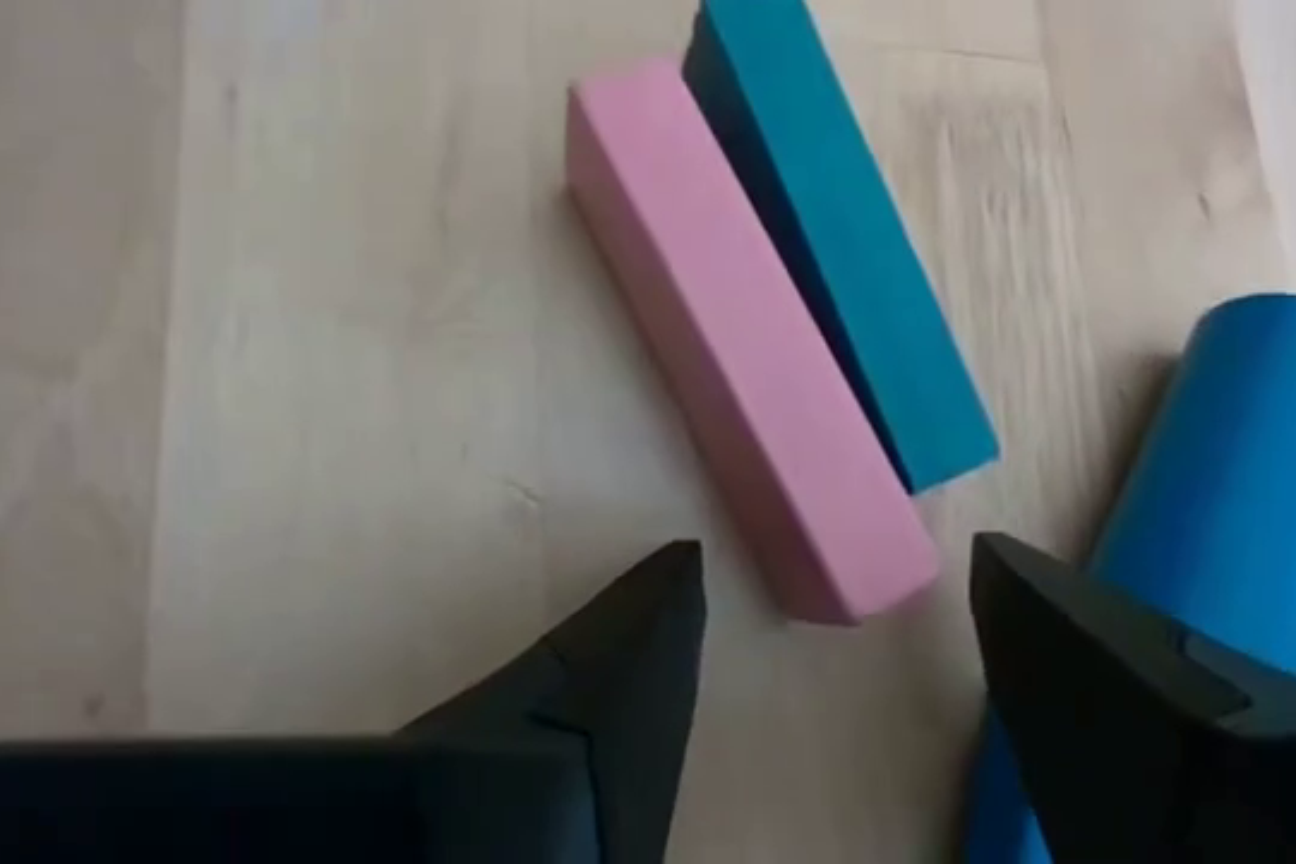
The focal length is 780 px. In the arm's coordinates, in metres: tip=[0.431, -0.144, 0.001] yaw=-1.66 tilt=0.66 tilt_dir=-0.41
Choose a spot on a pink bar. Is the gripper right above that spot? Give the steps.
Pink bar: pixel (738, 361)
Going straight down, the gripper lands at: (831, 567)
Error right in the picture ~ -0.018 m
Error up in the picture ~ 0.021 m
Picture right, in the arm's axes = (cos(yaw), sin(yaw)) = (cos(-1.66), sin(-1.66)) = (-0.089, -0.996)
Picture up, in the arm's axes = (-sin(yaw), cos(yaw)) = (0.996, -0.089)
Move = error right * picture right + error up * picture up = -0.018 * (-0.089, -0.996) + 0.021 * (0.996, -0.089) = (0.023, 0.016) m
Target = tip + move = (0.431, -0.144) + (0.023, 0.016) = (0.454, -0.128) m
Length of the move = sqrt(0.023**2 + 0.016**2) = 0.028 m
Lined up (within 0.02 m)? 0.028 >= 0.02, so no
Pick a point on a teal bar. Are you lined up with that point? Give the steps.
Teal bar: pixel (834, 229)
Going straight down, the gripper lands at: (831, 567)
Error right in the picture ~ -0.007 m
Error up in the picture ~ 0.040 m
Picture right, in the arm's axes = (cos(yaw), sin(yaw)) = (cos(-1.66), sin(-1.66)) = (-0.089, -0.996)
Picture up, in the arm's axes = (-sin(yaw), cos(yaw)) = (0.996, -0.089)
Move = error right * picture right + error up * picture up = -0.007 * (-0.089, -0.996) + 0.040 * (0.996, -0.089) = (0.040, 0.003) m
Target = tip + move = (0.431, -0.144) + (0.040, 0.003) = (0.471, -0.141) m
Length of the move = sqrt(0.040**2 + 0.003**2) = 0.040 m
Lined up (within 0.02 m)? 0.040 >= 0.02, so no
